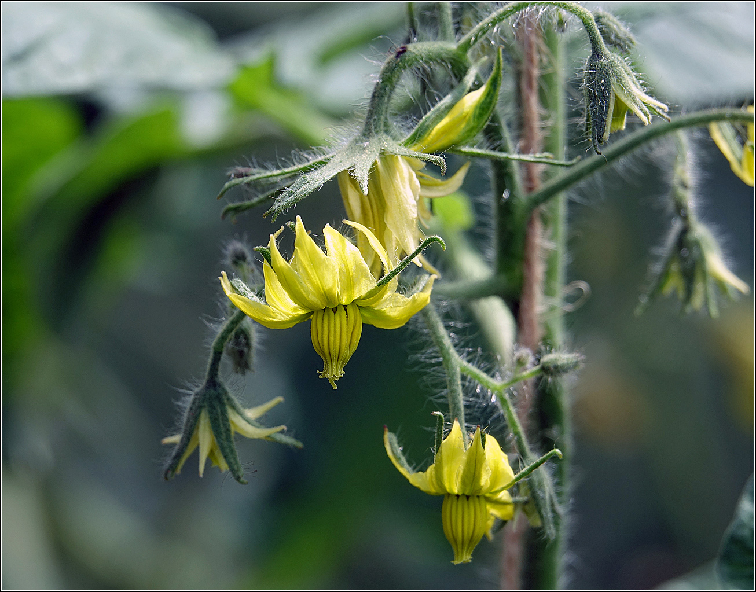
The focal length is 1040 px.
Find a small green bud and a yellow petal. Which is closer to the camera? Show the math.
Small green bud: pixel (692, 271), depth ≈ 14.1 cm
Yellow petal: pixel (400, 200), depth ≈ 10.9 cm
Compare the depths: 10.9 < 14.1
Closer: yellow petal
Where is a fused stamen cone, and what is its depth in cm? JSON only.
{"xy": [336, 338], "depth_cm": 10.8}
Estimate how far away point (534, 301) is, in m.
0.130
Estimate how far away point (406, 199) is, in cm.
10.9
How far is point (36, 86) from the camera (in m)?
0.155
